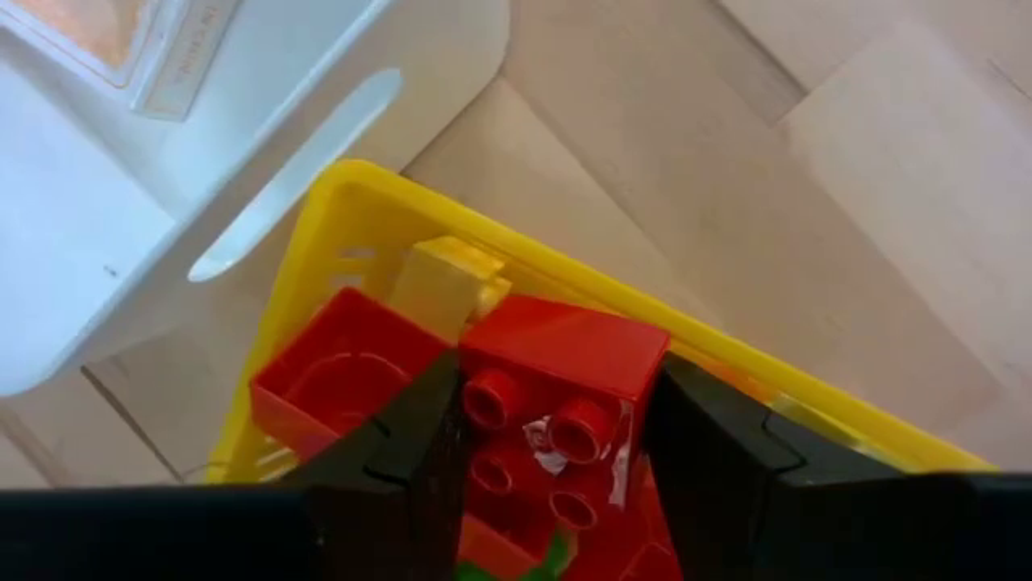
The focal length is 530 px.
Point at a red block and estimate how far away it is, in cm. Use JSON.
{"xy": [360, 352], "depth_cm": 11.0}
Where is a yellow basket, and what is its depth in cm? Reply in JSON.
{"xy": [374, 212], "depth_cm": 11.2}
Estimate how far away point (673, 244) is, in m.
0.15
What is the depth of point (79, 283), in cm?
17.7
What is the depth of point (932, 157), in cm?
13.6
